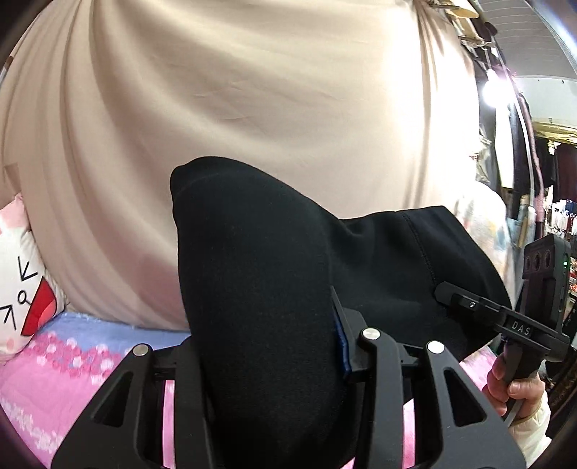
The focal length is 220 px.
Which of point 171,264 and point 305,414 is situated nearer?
point 305,414

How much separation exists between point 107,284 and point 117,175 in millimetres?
263

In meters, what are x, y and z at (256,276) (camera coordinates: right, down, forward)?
(-0.014, 0.019, 0.098)

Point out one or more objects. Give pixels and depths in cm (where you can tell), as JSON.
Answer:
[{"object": "black pants", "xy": [252, 235]}, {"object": "cartoon-face cushion", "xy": [18, 281]}, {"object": "beige curtain", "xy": [252, 90], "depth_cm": 30.9}, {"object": "bright lamp", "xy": [492, 90]}, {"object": "pink flowered bedspread", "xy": [54, 379]}]

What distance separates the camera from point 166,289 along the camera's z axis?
1.325ft

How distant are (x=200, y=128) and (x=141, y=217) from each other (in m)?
0.18

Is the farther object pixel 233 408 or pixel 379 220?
pixel 379 220

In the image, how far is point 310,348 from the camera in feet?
0.28

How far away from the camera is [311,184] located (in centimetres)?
42.0

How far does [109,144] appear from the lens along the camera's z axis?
0.26 m

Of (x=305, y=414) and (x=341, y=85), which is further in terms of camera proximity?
(x=341, y=85)

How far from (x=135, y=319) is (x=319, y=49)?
742mm

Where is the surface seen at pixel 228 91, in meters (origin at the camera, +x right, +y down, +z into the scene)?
(-0.097, -0.233, 0.296)

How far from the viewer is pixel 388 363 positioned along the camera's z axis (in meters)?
0.07

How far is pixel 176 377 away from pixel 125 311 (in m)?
0.53

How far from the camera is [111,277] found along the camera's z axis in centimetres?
37.4

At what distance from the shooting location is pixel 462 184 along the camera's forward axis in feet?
2.08

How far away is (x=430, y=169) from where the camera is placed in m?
0.54
